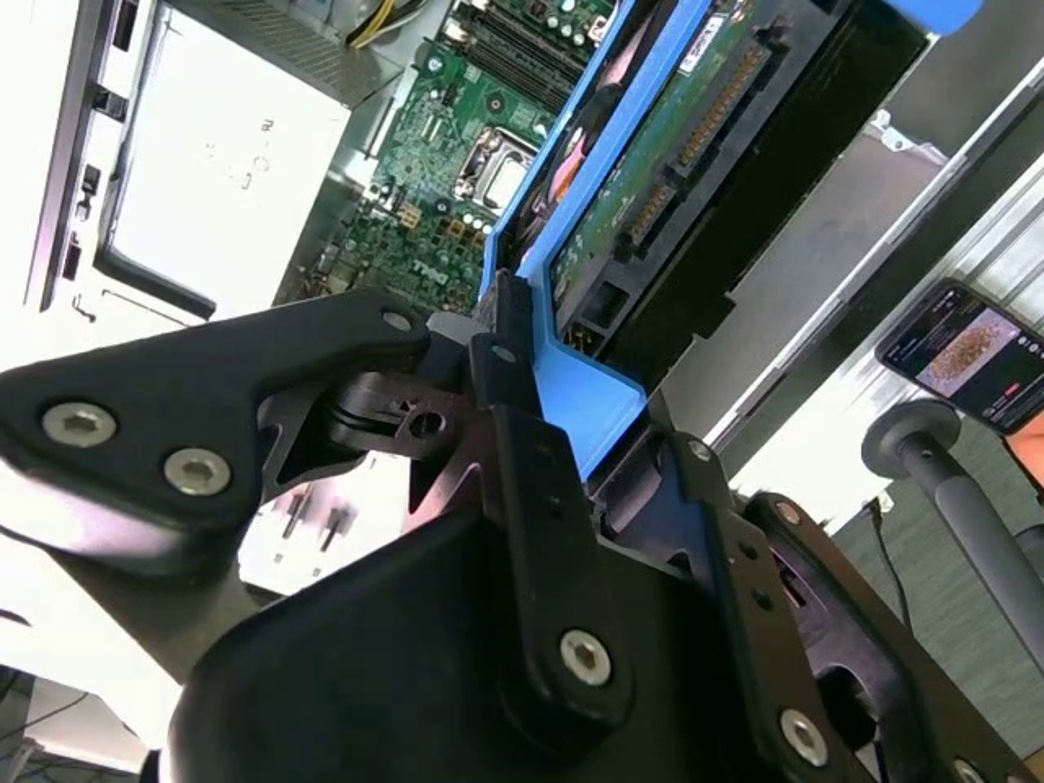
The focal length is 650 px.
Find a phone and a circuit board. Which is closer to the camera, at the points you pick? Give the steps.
Phone: at (955, 346), depth ≈ 49.3 cm
Circuit board: at (465, 137), depth ≈ 40.9 cm
Depths: 40.9 < 49.3
Closer: circuit board
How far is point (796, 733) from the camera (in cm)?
7.0
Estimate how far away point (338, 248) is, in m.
0.45
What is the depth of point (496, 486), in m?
0.08
